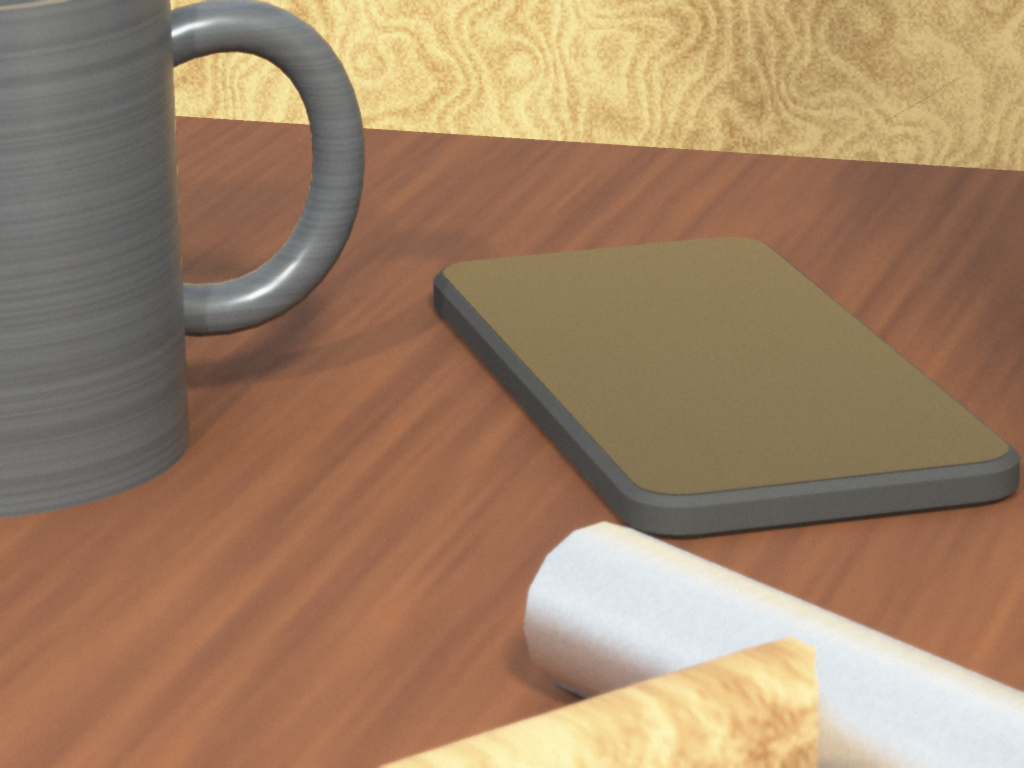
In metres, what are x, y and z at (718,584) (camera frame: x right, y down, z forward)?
(0.031, 0.030, 0.603)

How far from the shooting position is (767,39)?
1186mm

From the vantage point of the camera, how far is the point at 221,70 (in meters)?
1.241

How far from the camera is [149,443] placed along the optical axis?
2.385 feet

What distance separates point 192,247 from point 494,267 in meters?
0.080

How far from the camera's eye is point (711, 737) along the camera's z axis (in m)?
0.563

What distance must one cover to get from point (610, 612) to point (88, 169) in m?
0.146

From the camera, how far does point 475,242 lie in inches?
34.26

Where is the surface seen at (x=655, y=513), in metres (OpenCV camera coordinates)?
(0.025, 0.022, 0.694)

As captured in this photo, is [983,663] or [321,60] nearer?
[983,663]

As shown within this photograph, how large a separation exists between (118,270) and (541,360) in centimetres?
9.3

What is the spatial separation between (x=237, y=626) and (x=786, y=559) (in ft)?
0.313

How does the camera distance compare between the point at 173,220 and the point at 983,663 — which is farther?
the point at 173,220

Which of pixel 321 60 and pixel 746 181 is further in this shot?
pixel 746 181

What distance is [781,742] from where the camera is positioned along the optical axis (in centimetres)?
56.9

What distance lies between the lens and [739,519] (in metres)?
0.695

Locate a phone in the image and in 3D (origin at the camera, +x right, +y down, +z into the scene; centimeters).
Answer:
(720, 389), at (3.9, 0.1, 74.7)

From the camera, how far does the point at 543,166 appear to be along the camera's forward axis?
92.8 centimetres
